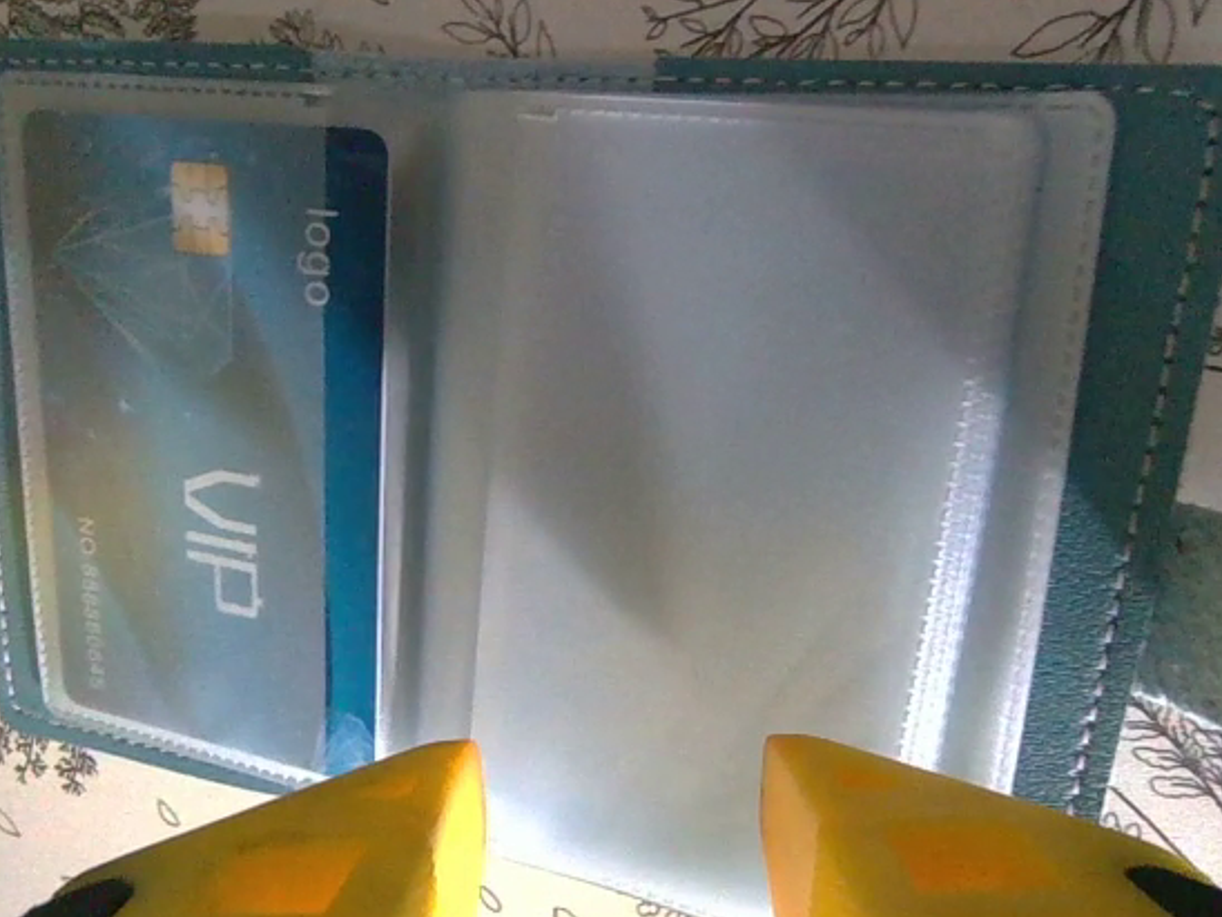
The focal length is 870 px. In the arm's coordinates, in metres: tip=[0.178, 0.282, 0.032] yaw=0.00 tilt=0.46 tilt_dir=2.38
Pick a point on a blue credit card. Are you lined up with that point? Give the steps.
Blue credit card: pixel (201, 275)
Spot straight below the gripper: (663, 726)
Offset right in the picture ~ -0.060 m
Offset up in the picture ~ 0.056 m
Picture right, in the arm's axes = (cos(yaw), sin(yaw)) = (cos(0.00), sin(0.00)) = (1.000, 0.000)
Picture up, in the arm's axes = (-sin(yaw), cos(yaw)) = (0.000, 1.000)
Move = offset right * picture right + offset up * picture up = -0.060 * (1.000, 0.000) + 0.056 * (0.000, 1.000) = (-0.060, 0.056) m
Target = tip + move = (0.178, 0.282) + (-0.060, 0.056) = (0.118, 0.338) m
Distance to move = sqrt((-0.060)**2 + 0.056**2) = 0.082 m
Lined up (within 0.02 m)? 0.082 >= 0.02, so no
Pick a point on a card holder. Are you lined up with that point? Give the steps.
Card holder: pixel (748, 458)
Spot straight below the gripper: (663, 726)
Offset right in the picture ~ 0.011 m
Offset up in the picture ~ 0.033 m
Picture right, in the arm's axes = (cos(yaw), sin(yaw)) = (cos(0.00), sin(0.00)) = (1.000, 0.000)
Picture up, in the arm's axes = (-sin(yaw), cos(yaw)) = (0.000, 1.000)
Move = offset right * picture right + offset up * picture up = 0.011 * (1.000, 0.000) + 0.033 * (0.000, 1.000) = (0.011, 0.033) m
Target = tip + move = (0.178, 0.282) + (0.011, 0.033) = (0.189, 0.315) m
Distance to move = sqrt(0.011**2 + 0.033**2) = 0.035 m
Lined up (within 0.02 m)? 0.035 >= 0.02, so no
